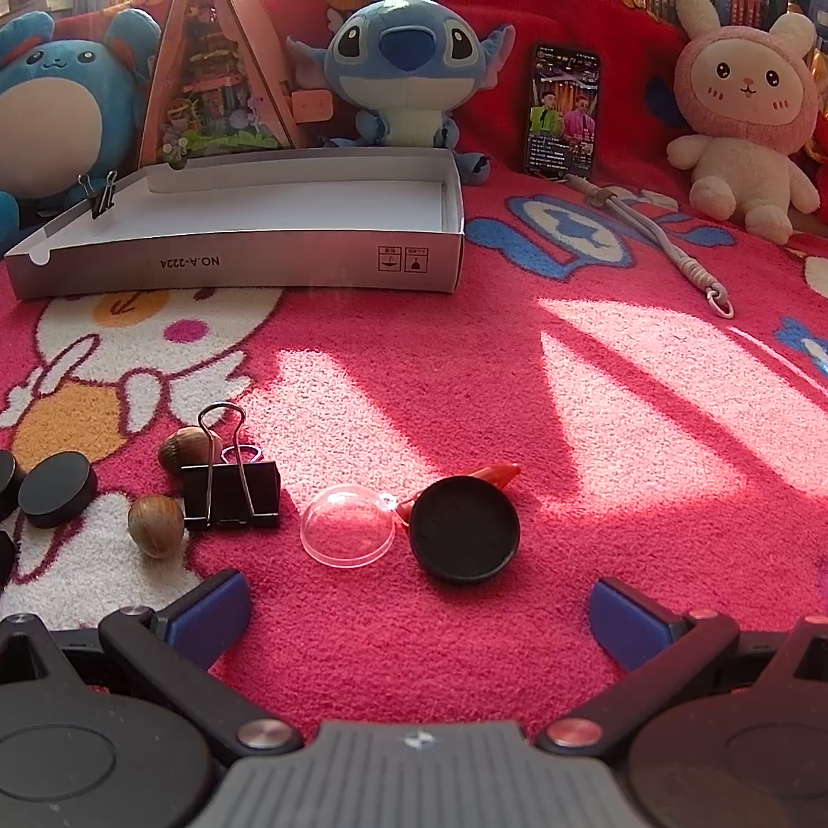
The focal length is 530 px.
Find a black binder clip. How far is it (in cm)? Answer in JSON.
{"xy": [236, 493], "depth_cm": 16.7}
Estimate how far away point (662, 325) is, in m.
0.270
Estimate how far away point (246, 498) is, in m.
0.166
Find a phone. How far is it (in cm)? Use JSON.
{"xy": [564, 75], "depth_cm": 45.3}
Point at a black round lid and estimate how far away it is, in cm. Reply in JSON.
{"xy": [461, 522], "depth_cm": 16.0}
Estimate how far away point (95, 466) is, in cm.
18.0
